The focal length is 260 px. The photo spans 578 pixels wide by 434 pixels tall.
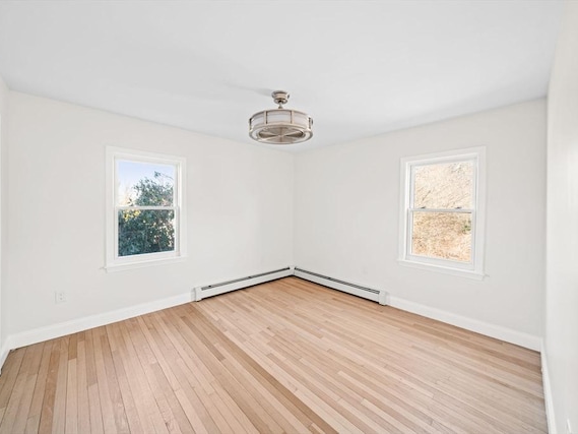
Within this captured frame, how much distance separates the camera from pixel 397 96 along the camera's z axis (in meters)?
2.54

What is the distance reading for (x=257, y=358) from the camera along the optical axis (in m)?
2.48

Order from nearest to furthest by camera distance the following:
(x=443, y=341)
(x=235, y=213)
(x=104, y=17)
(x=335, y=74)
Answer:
(x=104, y=17) < (x=335, y=74) < (x=443, y=341) < (x=235, y=213)

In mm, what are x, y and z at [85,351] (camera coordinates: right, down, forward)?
(-1979, 1308, 2595)

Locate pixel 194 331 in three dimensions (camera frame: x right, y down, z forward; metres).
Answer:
(-1.07, 1.30, 2.98)

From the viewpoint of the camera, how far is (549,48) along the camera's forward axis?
5.69 feet

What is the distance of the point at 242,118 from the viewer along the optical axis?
3.23 meters

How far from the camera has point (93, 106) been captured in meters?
2.94

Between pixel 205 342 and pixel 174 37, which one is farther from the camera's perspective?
pixel 205 342

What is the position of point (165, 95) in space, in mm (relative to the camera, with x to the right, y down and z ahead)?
(-1223, -1208, 2614)

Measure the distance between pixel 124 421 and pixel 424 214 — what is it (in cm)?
366

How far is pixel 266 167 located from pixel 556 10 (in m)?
3.89

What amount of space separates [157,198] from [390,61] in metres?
3.21

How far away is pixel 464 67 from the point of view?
6.61ft

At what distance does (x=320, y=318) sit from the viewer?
130 inches

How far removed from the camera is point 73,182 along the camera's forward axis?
2.93 meters

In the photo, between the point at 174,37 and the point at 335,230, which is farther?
the point at 335,230

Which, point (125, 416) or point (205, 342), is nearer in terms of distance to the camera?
point (125, 416)

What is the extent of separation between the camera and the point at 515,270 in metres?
2.70

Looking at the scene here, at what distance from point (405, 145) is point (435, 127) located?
408mm

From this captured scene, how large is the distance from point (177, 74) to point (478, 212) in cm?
339

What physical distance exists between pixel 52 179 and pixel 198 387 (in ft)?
8.50

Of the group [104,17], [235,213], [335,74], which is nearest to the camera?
[104,17]
